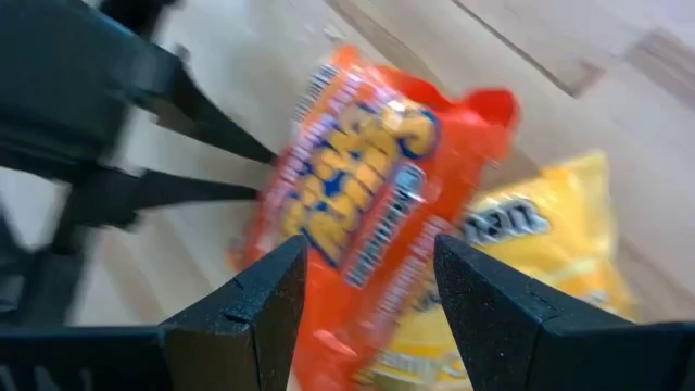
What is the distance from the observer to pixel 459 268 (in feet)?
0.296

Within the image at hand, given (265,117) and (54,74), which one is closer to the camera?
(54,74)

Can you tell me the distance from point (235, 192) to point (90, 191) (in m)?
0.066

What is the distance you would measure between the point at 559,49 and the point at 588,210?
77 millimetres

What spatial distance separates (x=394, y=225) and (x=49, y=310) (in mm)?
142

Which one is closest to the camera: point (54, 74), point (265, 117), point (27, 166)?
point (54, 74)

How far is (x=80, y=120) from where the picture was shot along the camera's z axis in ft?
0.417

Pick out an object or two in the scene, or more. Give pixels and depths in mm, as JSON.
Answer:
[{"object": "yellow packet", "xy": [565, 239], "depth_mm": 144}]

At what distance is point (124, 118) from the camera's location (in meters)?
0.142

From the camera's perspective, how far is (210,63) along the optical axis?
240 millimetres

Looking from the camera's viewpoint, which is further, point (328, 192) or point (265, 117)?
point (265, 117)

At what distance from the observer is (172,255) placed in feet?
0.808

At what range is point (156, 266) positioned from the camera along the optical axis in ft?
0.824

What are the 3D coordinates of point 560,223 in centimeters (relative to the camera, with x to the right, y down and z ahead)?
(9.0, 1.1, 14.6)

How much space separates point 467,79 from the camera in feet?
0.591

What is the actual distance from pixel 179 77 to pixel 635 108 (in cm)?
20.5

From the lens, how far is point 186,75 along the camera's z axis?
167 mm

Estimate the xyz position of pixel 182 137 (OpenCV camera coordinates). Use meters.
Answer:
(-0.113, -0.041, 0.247)
